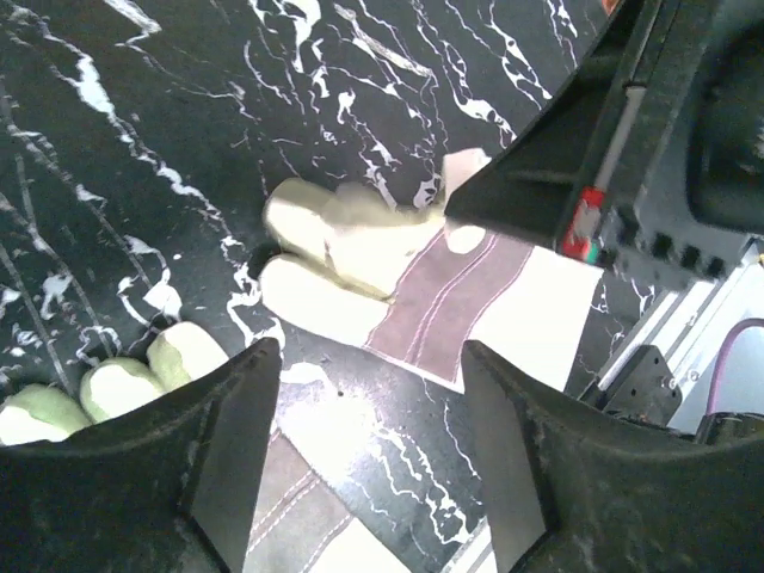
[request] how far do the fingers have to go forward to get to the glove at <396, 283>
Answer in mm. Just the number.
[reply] 103
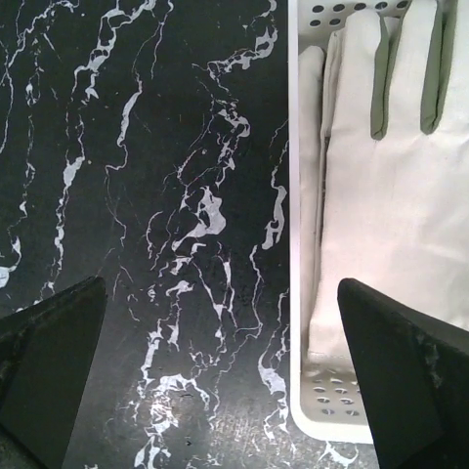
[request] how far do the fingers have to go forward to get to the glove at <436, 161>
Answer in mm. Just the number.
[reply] 126
